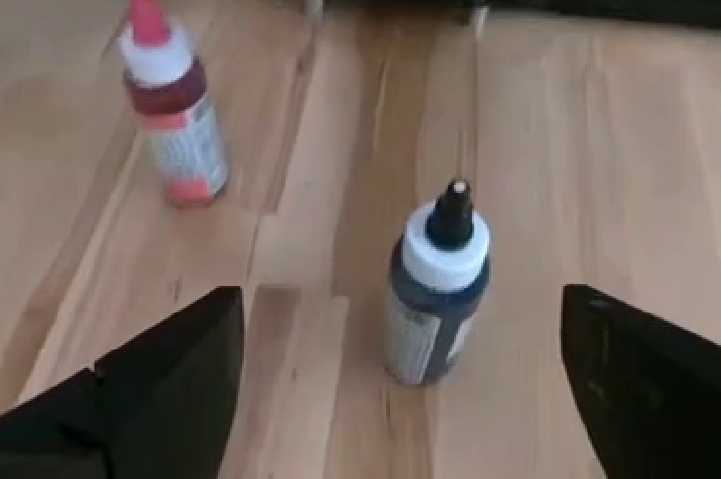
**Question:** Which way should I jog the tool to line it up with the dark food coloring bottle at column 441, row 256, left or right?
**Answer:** Right

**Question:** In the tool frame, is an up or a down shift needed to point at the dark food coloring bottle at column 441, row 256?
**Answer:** Down

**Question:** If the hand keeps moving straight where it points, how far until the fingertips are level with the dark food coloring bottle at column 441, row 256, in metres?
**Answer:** Approximately 0.085m

